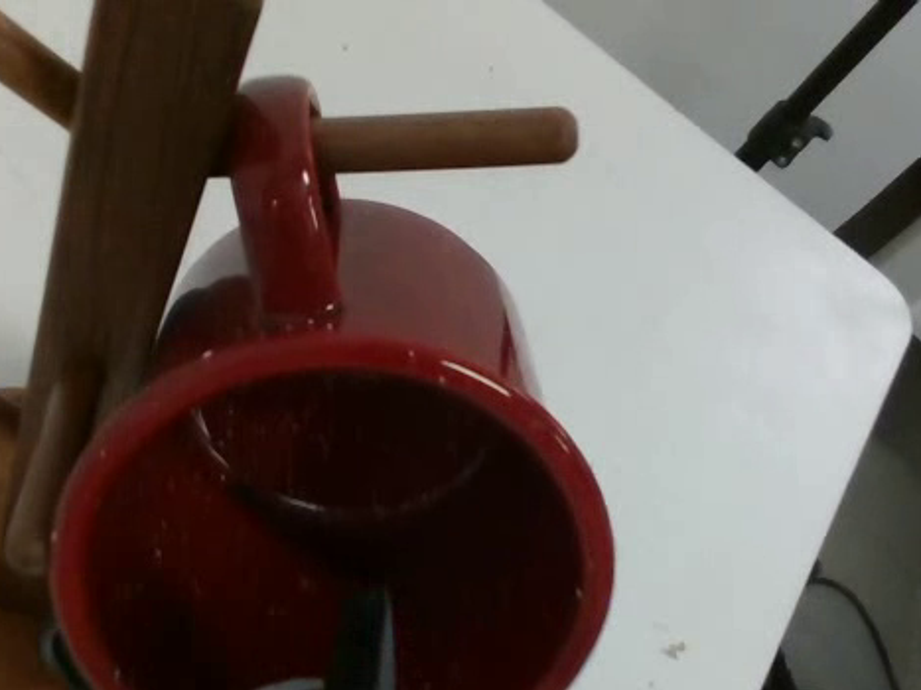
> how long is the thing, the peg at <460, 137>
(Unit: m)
~0.043 m
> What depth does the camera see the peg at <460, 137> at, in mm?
~196 mm
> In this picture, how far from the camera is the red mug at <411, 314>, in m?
~0.205 m
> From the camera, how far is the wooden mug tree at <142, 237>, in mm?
~216 mm
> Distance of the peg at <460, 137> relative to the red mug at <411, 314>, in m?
~0.031 m
